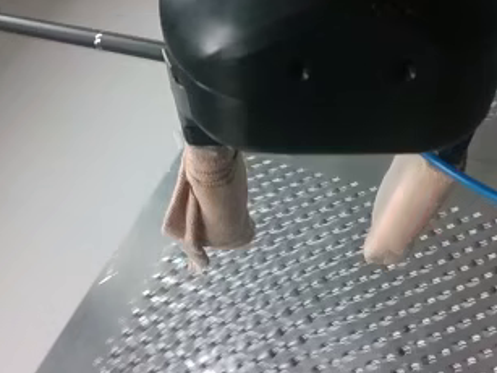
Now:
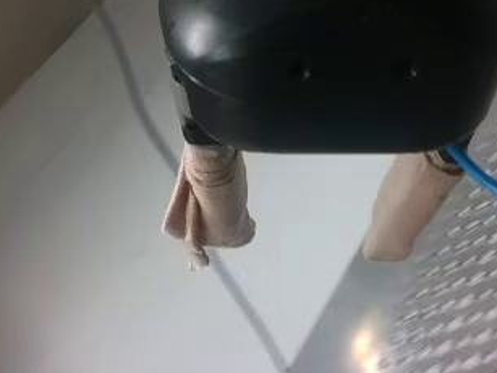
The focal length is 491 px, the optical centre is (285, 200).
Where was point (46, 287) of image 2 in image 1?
out of view
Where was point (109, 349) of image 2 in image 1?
out of view
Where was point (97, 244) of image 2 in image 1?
out of view
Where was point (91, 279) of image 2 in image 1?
out of view
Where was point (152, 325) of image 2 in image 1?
out of view
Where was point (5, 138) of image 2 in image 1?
out of view
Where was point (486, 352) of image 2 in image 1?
out of view
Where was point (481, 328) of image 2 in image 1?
out of view
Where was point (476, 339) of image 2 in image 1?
out of view
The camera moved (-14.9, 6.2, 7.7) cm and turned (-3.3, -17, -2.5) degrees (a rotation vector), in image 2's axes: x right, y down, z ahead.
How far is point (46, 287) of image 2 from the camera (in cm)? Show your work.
Match in image 1: out of view, so can't triangulate
Estimated depth ≈ 141.6 cm
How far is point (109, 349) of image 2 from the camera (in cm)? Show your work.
Match in image 1: out of view, so can't triangulate
Estimated depth ≈ 124.1 cm
